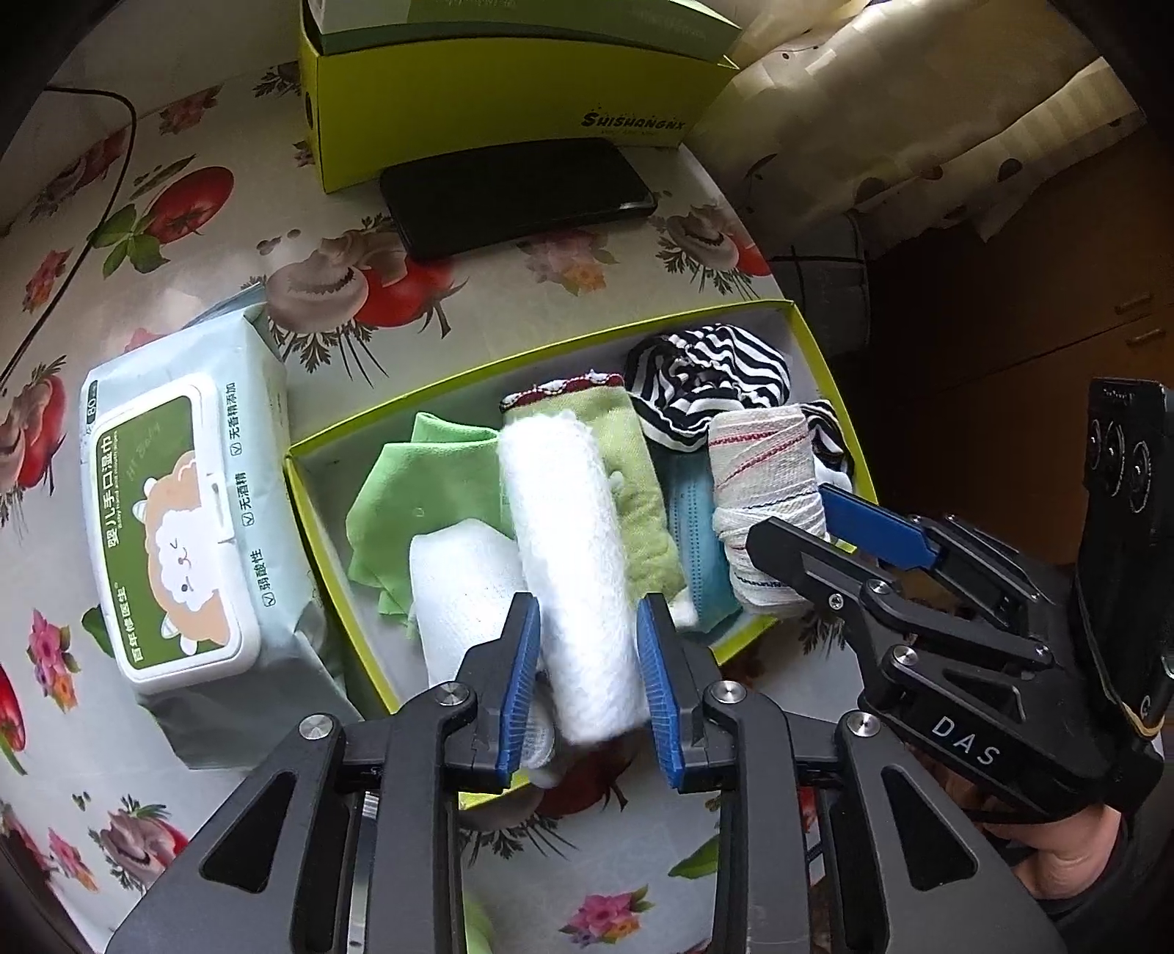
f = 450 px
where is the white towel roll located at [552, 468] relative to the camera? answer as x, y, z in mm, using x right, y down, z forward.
(-10, -7, 136)
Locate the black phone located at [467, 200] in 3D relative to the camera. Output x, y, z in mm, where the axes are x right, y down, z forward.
(-64, -160, 204)
